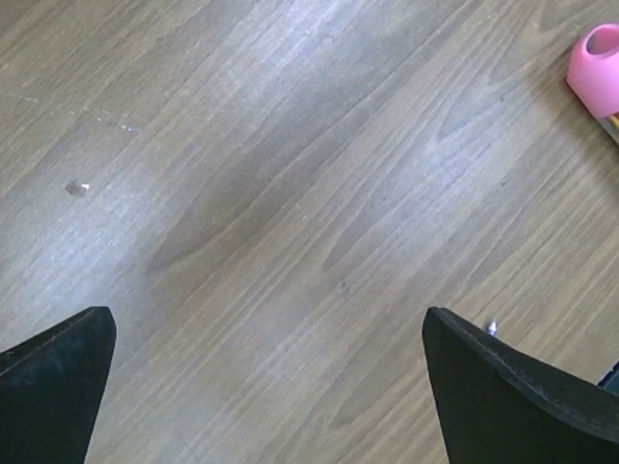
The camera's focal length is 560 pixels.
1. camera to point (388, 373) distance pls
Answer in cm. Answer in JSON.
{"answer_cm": 32.1}
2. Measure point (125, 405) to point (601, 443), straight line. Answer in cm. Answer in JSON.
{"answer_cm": 27.0}
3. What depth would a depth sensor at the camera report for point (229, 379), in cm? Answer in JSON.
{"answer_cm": 30.2}
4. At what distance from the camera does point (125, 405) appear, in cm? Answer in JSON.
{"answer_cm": 29.1}
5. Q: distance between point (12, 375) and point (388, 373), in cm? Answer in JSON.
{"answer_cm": 25.3}
